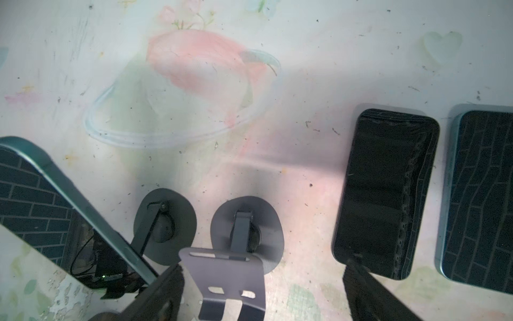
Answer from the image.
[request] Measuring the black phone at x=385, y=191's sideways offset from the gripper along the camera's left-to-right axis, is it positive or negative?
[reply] positive
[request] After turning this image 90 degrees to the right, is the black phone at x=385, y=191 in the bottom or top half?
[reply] bottom
